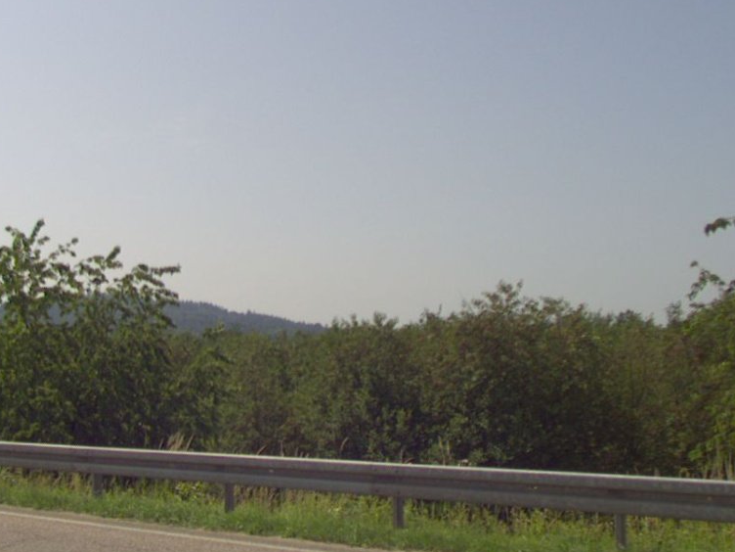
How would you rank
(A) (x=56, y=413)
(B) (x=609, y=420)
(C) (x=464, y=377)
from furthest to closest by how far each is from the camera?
(C) (x=464, y=377)
(B) (x=609, y=420)
(A) (x=56, y=413)

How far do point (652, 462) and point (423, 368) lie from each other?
7.11 m

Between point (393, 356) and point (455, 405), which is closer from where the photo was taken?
point (455, 405)

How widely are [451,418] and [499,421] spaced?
69.7 inches

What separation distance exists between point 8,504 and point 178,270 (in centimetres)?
1148

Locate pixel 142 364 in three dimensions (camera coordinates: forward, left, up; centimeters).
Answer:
(1996, 470, -178)

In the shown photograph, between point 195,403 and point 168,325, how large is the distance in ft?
6.61

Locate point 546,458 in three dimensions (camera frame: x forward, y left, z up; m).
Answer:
(29.37, -5.05, -5.16)

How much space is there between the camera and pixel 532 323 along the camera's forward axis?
27755 mm

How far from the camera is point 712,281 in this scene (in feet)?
50.7

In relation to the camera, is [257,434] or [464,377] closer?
[464,377]

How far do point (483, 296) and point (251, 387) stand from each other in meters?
8.35

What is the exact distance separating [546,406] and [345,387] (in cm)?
694

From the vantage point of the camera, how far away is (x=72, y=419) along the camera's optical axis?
1932cm

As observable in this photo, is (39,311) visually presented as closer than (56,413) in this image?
No

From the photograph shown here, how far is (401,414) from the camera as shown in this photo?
29.1 meters

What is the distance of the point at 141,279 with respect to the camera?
21.5 metres

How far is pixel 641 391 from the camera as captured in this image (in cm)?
2780

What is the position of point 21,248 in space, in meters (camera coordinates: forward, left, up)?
(20.95, 7.66, 0.66)

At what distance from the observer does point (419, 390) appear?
2918cm

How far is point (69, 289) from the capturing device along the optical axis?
24.8 meters

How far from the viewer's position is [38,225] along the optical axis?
20864 millimetres

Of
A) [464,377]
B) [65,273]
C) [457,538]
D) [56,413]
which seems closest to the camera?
[457,538]
